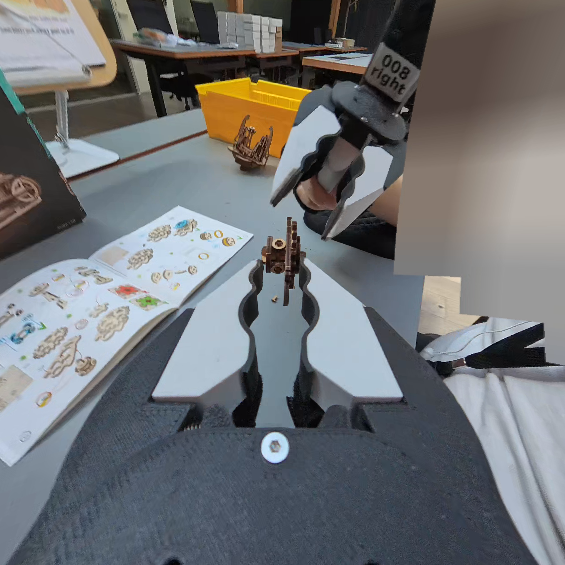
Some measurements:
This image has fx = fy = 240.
Measured from the camera, point (342,76) sits behind point (366,188) by 1.27 metres.
A string stretched from point (217,395) to point (99,12) would measure 5.42 metres.
The camera's distance to point (99,12) comes out to 3.20 metres.
From the viewpoint of this photo, point (357,3) is 4.88 metres away.
The camera sees point (217,395) at a depth of 0.07 metres.
Seen from the camera, of point (370,17) and point (96,264) the further one is point (370,17).
